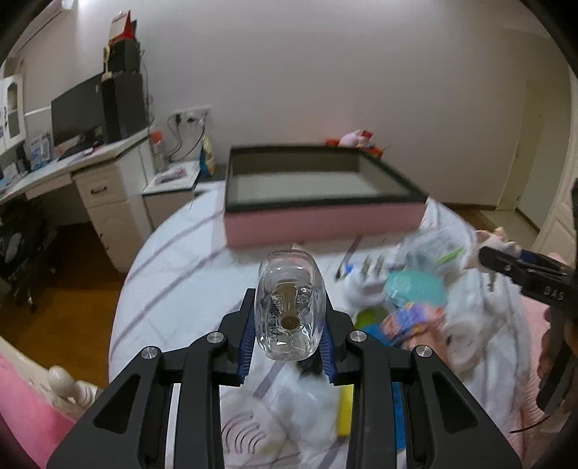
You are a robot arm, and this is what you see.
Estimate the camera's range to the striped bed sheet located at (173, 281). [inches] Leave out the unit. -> 8.1
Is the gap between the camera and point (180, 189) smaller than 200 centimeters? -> yes
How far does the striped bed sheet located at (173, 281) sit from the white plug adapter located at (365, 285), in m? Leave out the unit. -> 0.181
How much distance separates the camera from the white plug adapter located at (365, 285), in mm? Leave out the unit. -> 157
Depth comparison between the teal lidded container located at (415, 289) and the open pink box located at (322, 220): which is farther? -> open pink box
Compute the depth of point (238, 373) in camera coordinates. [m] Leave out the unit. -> 0.065
